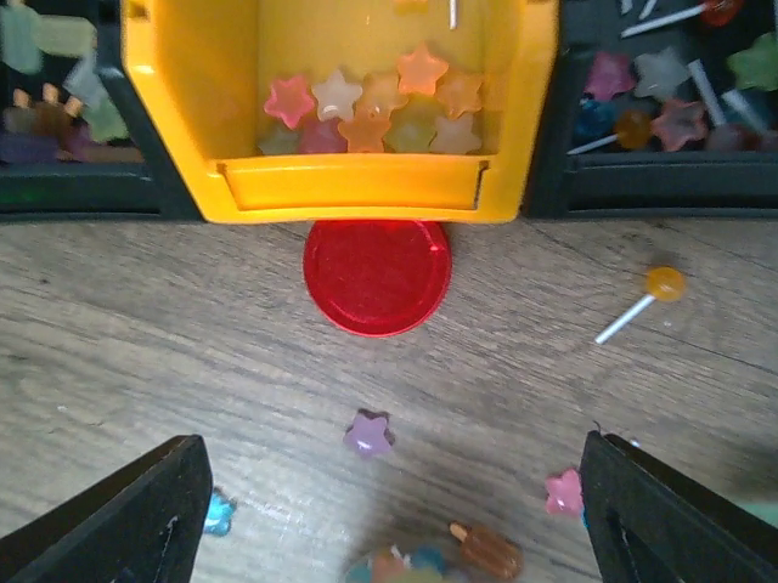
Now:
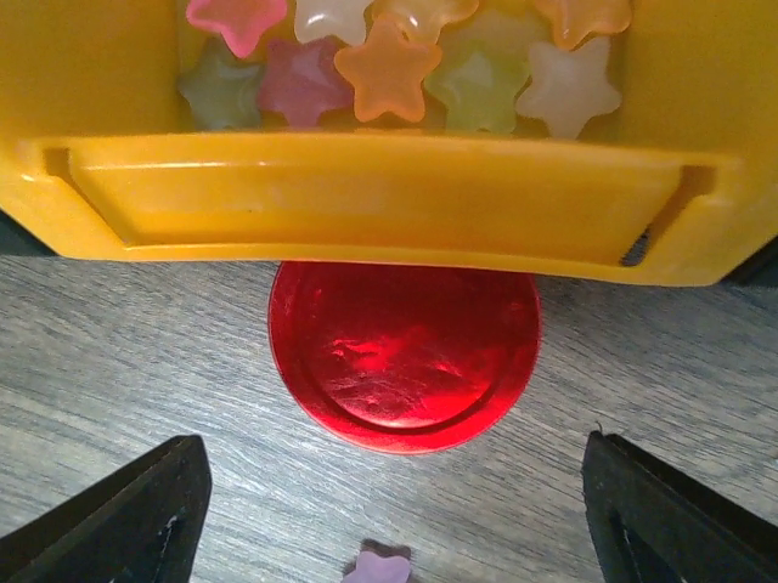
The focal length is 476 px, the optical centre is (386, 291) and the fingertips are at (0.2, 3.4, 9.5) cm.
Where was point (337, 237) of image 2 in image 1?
[338, 203]
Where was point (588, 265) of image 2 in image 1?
[452, 211]
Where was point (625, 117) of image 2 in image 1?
[483, 150]
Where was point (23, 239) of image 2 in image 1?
[192, 209]
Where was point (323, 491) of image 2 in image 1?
[332, 377]
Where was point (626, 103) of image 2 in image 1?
[483, 144]
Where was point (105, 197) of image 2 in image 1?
[236, 185]
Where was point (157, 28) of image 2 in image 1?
[246, 117]
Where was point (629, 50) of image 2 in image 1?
[483, 119]
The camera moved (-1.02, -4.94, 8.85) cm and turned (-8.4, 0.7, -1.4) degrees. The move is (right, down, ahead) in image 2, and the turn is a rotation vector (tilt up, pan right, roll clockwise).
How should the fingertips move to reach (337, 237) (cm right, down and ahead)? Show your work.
In image 1: (338, 203)
Lens distortion: small
Corrected for the turn = (338, 203) rotated by (8.4, -0.7, 1.4) degrees = (333, 127)
Parallax in y = 127 - 237 = -110 px
Pixels from centre = 127 - 291 = -164 px
Depth = (focal length × move down - pixels from centre × move ahead) / parallax = (476 × (-4.94) - (-164) × 8.85) / (-110) = (-2351.44 - (-1451.4)) / (-110) = -900.04 / (-110) = 8.2 cm
Right of the camera = (x - centre x) × depth / focal length = (337 - 386) × 8.2 / 476 = -0.8 cm
Down from the camera = (y - centre y) × depth / focal length = (237 - 291) × 8.2 / 476 = -0.9 cm
Offset = (right, down, depth) - fingertips = (-0.8, -0.9, 8.2) - (0.2, 3.4, 9.5) = (-1.0, -4.3, -1.3) cm
Would the fingertips close on that exact spot? no
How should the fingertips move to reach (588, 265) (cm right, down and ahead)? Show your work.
In image 1: (452, 211)
Lens distortion: small
Corrected for the turn = (452, 211) rotated by (8.4, -0.7, 1.4) degrees = (451, 139)
Parallax in x = 451 - 588 = -137 px
Pixels from centre = 451 - 386 = 65 px
Depth = (focal length × move right - pixels from centre × move ahead) / parallax = (476 × (-1.02) - 65 × 8.85) / (-137) = (-485.52 - 575.25) / (-137) = -1060.77 / (-137) = 7.7 cm
Right of the camera = (x - centre x) × depth / focal length = (588 - 386) × 7.7 / 476 = 3.3 cm
Down from the camera = (y - centre y) × depth / focal length = (265 - 291) × 7.7 / 476 = -0.4 cm
Offset = (right, down, depth) - fingertips = (3.3, -0.4, 7.7) - (0.2, 3.4, 9.5) = (3.1, -3.8, -1.8) cm
Would the fingertips close on that exact spot? no
